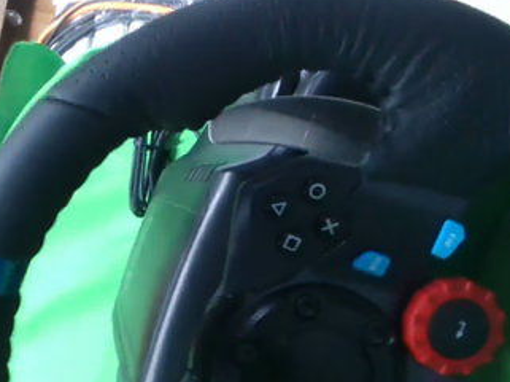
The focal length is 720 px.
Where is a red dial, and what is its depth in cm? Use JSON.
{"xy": [455, 317], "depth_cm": 26.7}
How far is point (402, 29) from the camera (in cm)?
23.3
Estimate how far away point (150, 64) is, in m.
0.229
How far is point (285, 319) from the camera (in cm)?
26.2
